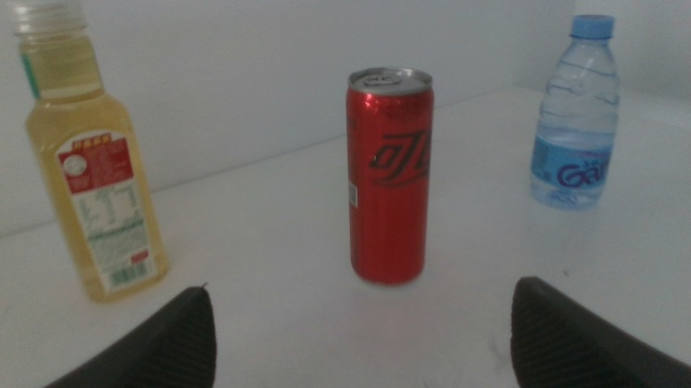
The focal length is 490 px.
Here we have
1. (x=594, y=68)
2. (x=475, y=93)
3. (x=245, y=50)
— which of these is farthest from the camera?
(x=475, y=93)

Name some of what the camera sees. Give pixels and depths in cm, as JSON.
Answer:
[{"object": "yellow bottle", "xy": [92, 162], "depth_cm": 30.2}]

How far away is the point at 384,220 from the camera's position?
32.3 centimetres

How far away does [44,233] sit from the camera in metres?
0.454

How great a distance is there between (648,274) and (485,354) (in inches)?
6.01

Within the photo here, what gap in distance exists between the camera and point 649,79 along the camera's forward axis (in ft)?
2.457

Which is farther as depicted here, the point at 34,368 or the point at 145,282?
the point at 145,282

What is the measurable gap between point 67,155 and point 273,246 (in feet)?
0.617

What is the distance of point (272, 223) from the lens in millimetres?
472

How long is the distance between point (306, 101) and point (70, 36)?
334 mm

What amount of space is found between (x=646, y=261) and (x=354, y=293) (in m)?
0.224

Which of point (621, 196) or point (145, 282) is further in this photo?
point (621, 196)

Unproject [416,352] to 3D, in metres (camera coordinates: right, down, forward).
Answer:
(0.045, 0.100, 0.307)

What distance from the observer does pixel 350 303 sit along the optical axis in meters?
0.356

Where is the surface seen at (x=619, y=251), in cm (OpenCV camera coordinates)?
(21.6, 4.5, 38.8)

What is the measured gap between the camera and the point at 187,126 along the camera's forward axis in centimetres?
52.7

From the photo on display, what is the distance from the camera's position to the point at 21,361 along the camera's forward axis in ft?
1.017

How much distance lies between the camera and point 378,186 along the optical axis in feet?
1.012
